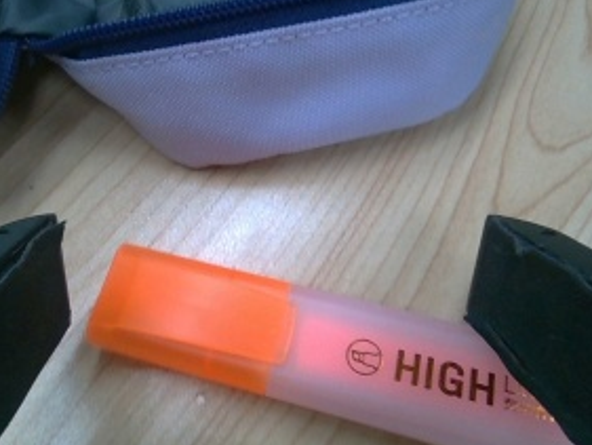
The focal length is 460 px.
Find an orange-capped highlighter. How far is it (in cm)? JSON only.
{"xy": [392, 370], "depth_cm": 9.1}
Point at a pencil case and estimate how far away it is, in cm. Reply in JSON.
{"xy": [247, 76], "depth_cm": 10.2}
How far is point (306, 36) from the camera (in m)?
0.097
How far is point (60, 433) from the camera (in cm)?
9.9
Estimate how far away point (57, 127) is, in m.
0.131
